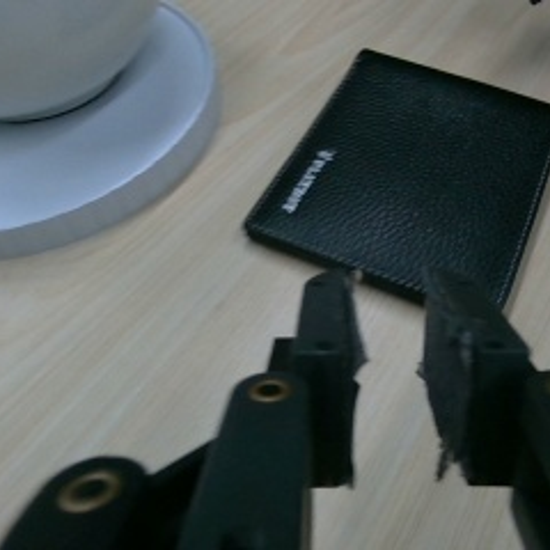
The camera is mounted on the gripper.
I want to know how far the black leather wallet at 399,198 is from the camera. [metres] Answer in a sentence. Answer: The black leather wallet at 399,198 lies at roughly 0.189 metres from the camera.
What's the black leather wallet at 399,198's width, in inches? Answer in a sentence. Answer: The real-world width of the black leather wallet at 399,198 is close to 3.8 inches.
